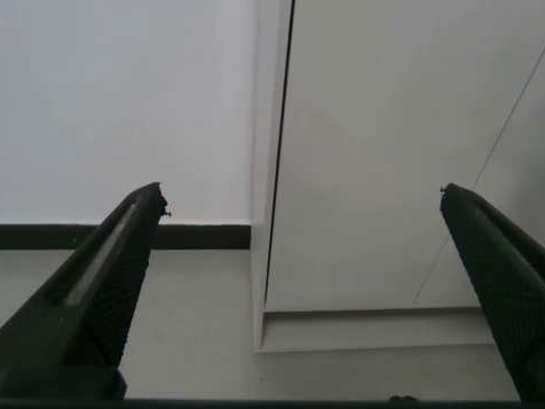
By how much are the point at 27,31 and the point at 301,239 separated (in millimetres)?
417

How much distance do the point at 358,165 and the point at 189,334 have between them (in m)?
0.384

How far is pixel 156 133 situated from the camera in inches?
20.99

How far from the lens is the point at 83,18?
1.467ft

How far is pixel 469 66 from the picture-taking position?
268 mm

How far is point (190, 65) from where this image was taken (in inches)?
19.00

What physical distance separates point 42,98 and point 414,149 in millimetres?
473

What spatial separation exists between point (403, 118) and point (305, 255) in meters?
0.152

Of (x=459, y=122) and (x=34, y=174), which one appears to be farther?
(x=34, y=174)

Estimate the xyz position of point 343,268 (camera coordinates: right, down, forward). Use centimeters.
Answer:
(7.2, 6.5, 37.7)

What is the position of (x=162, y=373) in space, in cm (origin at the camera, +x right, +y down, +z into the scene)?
(-14.9, 23.0, 50.2)

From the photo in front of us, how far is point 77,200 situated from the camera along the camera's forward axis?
58.5cm

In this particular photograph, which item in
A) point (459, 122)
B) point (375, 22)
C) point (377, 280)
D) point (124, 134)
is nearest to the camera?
point (375, 22)

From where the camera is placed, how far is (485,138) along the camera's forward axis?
1.023 feet

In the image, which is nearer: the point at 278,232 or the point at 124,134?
the point at 278,232

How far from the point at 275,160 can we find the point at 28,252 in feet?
1.790

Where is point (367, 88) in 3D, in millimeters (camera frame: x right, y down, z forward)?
(66, -81, 259)

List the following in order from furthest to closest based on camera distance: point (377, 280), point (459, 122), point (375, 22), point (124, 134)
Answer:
point (124, 134)
point (377, 280)
point (459, 122)
point (375, 22)

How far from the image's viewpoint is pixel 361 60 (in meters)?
0.246

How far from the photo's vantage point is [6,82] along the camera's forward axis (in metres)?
0.481

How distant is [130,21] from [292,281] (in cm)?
36.4

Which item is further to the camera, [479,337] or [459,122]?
[479,337]

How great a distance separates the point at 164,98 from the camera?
1.658ft
